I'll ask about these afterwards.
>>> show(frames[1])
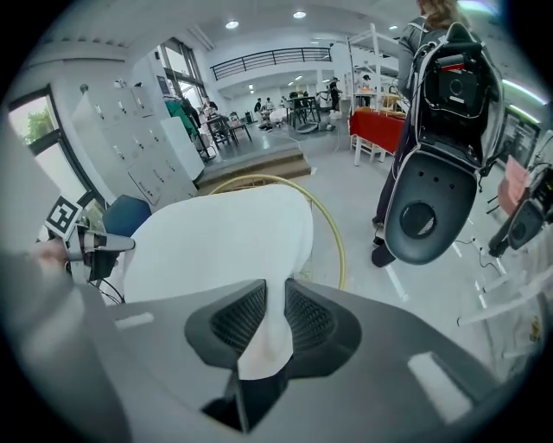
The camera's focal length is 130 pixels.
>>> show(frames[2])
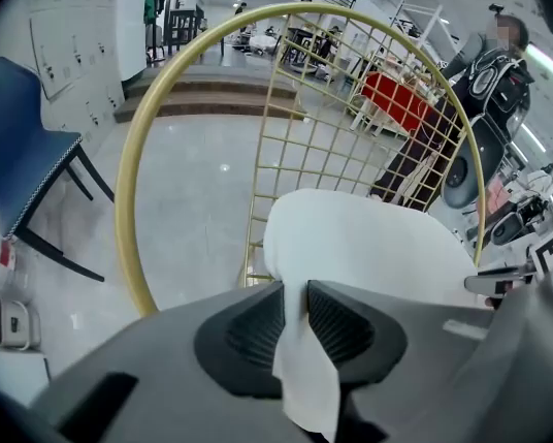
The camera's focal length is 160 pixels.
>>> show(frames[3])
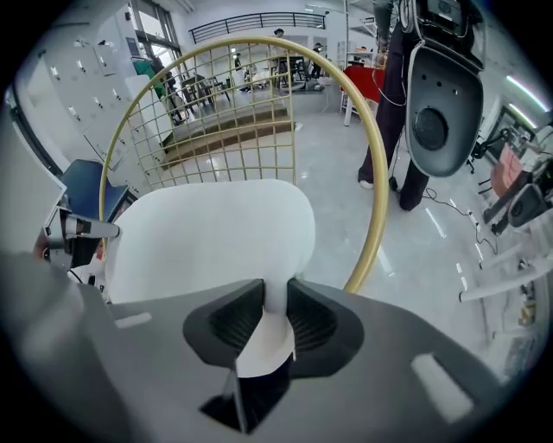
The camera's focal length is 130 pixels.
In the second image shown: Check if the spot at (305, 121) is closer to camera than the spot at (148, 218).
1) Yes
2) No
2) No
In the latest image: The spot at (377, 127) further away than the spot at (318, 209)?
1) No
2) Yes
1) No
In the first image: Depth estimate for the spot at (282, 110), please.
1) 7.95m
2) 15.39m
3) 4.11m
3) 4.11m
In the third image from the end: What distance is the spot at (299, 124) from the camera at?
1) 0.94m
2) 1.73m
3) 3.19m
3) 3.19m
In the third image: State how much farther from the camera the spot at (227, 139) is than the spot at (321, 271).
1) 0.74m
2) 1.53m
1) 0.74m
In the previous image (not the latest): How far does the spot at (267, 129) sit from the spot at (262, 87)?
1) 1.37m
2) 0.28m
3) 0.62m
3) 0.62m
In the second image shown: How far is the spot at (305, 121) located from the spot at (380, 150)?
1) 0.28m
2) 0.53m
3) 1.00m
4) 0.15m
3) 1.00m
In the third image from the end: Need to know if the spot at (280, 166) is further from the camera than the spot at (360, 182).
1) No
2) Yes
2) Yes
